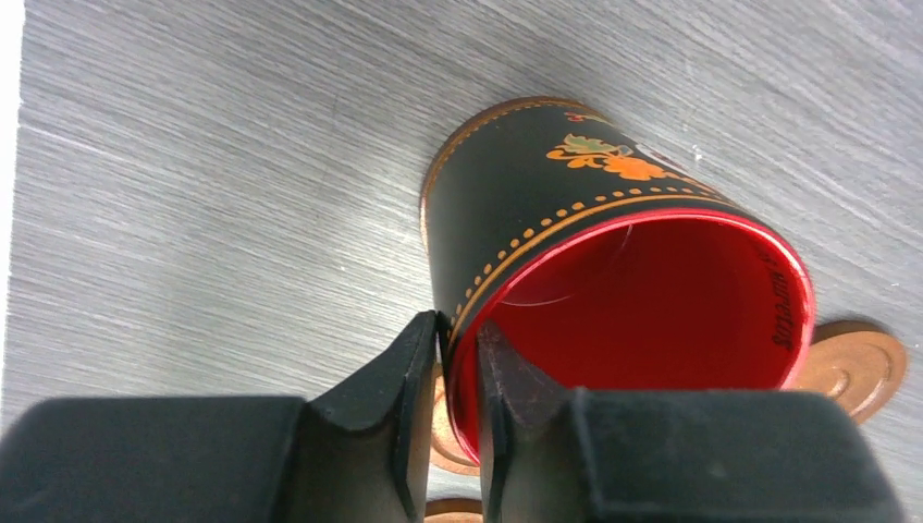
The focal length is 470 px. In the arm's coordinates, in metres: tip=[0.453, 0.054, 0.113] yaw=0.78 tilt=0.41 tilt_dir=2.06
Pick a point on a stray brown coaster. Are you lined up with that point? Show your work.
Stray brown coaster: pixel (853, 369)
Where the gripper would land: (451, 320)
Error right in the picture ≈ 0.281 m
Error up in the picture ≈ -0.125 m
Picture right, in the arm's axes = (cos(yaw), sin(yaw)) = (cos(0.78), sin(0.78)) = (0.711, 0.703)
Picture up, in the arm's axes = (-sin(yaw), cos(yaw)) = (-0.703, 0.711)
Move = error right × picture right + error up × picture up = 0.281 × (0.711, 0.703) + (-0.125) × (-0.703, 0.711) = (0.288, 0.109) m
New position = tip + move = (0.453, 0.054) + (0.288, 0.109) = (0.741, 0.163) m
Distance to move = √(0.288² + 0.109²) = 0.308 m
Lined up (within 0.02 m)? 0.308 ≥ 0.02, so no
